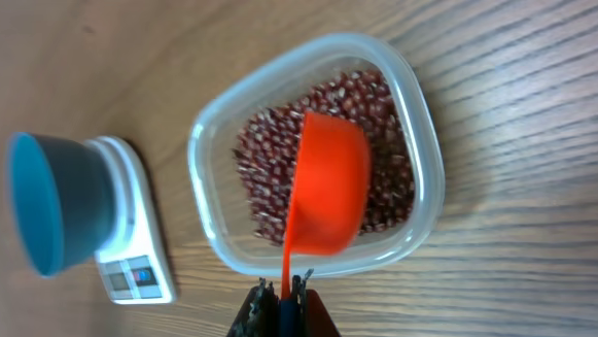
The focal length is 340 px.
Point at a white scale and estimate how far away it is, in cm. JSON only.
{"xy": [131, 261], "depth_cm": 41.6}
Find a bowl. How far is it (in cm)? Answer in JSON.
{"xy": [340, 52], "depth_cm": 16.3}
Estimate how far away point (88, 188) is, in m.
0.354
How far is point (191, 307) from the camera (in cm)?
38.5
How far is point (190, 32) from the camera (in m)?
0.333
